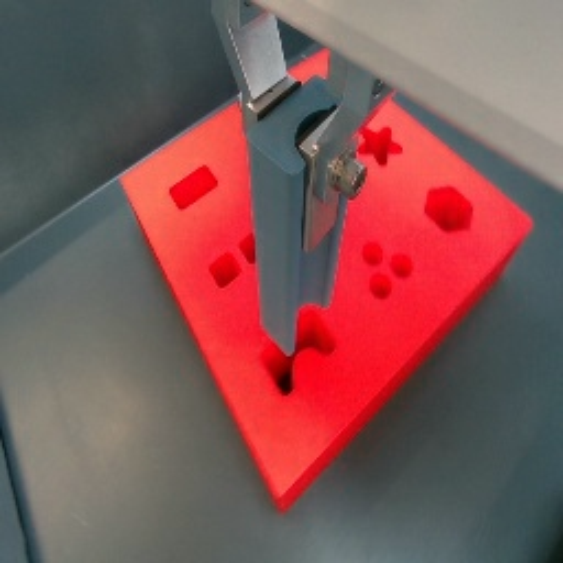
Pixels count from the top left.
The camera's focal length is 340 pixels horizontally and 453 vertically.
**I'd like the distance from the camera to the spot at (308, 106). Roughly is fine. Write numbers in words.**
Thirteen centimetres

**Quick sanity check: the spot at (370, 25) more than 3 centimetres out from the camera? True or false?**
True

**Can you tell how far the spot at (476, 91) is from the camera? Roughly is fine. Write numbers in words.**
Six centimetres

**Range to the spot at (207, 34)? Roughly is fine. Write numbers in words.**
Thirty-six centimetres

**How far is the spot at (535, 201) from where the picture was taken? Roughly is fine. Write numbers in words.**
Thirty-one centimetres

